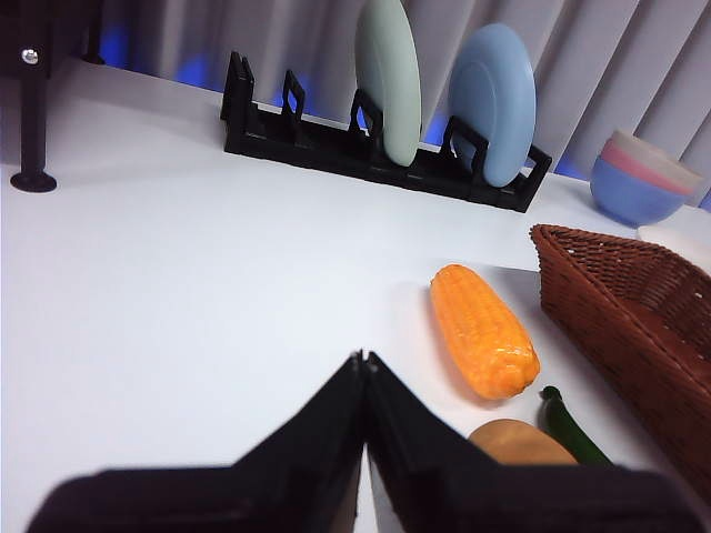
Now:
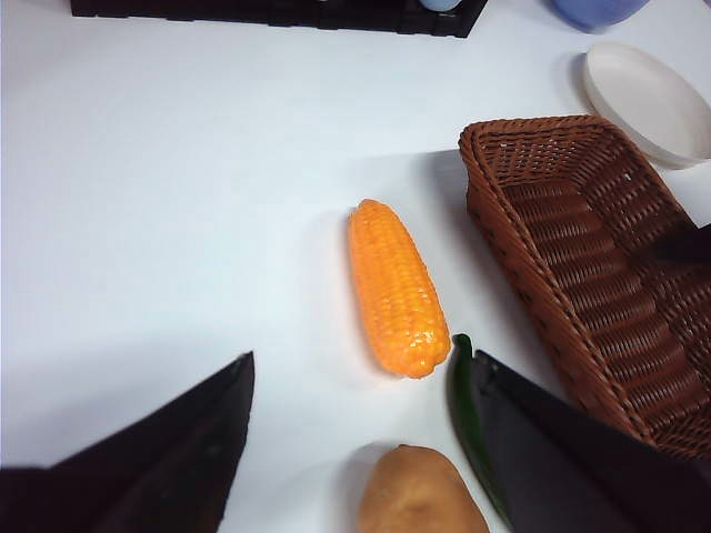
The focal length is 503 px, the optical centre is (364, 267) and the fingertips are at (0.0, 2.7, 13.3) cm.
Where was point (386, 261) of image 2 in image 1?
[468, 292]
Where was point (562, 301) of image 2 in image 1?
[654, 340]
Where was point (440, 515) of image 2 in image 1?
[550, 449]
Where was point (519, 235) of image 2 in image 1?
[599, 291]
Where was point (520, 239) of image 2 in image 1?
[601, 294]
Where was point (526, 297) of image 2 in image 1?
[615, 368]
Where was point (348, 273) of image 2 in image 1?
[430, 322]
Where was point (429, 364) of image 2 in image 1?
[519, 372]
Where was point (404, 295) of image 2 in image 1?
[489, 311]
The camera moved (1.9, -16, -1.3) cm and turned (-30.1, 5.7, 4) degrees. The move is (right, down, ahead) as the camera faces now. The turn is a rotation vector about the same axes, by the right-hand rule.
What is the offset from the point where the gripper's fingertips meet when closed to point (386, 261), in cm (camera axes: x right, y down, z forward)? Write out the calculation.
In image 1: (468, 292)
Lens distortion: small
Without the rotation = (468, 292) rotated by (30.1, -5.7, -4) degrees = (417, 3)
Shift in y = 3 - 261 = -258 px
Pixels from centre = 3 - 267 = -264 px
Depth = (focal length * move down - pixels from centre * move ahead) / shift = (503 * (-16) - (-264) * (-1.3)) / (-258) = (-8048 - 343.2) / (-258) = -8391.2 / (-258) = 32.5 cm
Right of the camera = (x - centre x) * depth / focal length = (386 - 364) * 32.5 / 503 = 1.4 cm
Down from the camera = (y - centre y) * depth / focal length = (261 - 267) * 32.5 / 503 = -0.4 cm
From the fingertips = (right, down, depth) - fingertips = (1.4, -0.4, 32.5) - (0.0, 2.7, 13.3) = (1.4, -3.1, 19.2) cm
Is that point where the fingertips would close? no
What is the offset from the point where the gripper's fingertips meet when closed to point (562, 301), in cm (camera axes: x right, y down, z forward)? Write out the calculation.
In image 1: (654, 340)
Lens distortion: small
Without the rotation = (654, 340) rotated by (30.1, -5.7, -4) degrees = (604, 49)
Shift in y = 49 - 301 = -252 px
Pixels from centre = 49 - 267 = -218 px
Depth = (focal length * move down - pixels from centre * move ahead) / shift = (503 * (-16) - (-218) * (-1.3)) / (-252) = (-8048 - 283.4) / (-252) = -8331.4 / (-252) = 33.1 cm
Right of the camera = (x - centre x) * depth / focal length = (562 - 364) * 33.1 / 503 = 13.0 cm
Down from the camera = (y - centre y) * depth / focal length = (301 - 267) * 33.1 / 503 = 2.2 cm
From the fingertips = (right, down, depth) - fingertips = (13.0, 2.2, 33.1) - (0.0, 2.7, 13.3) = (13.0, -0.5, 19.8) cm
Is that point where the fingertips would close? no
